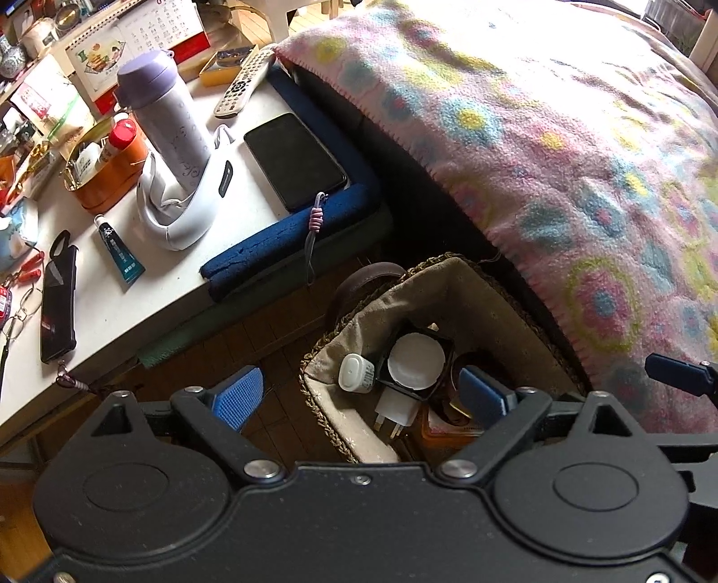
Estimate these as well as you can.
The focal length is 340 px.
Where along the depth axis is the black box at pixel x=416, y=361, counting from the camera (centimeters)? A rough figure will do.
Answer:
31 cm.
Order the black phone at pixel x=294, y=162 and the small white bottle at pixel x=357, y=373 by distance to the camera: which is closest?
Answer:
The small white bottle.
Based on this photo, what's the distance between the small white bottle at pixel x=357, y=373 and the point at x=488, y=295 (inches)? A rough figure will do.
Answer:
5 in.
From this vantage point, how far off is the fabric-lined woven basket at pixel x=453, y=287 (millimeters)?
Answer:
305 mm.
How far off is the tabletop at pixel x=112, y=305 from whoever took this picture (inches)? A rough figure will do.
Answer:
12 in.
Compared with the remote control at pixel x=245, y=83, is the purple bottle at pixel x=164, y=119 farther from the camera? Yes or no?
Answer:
No.
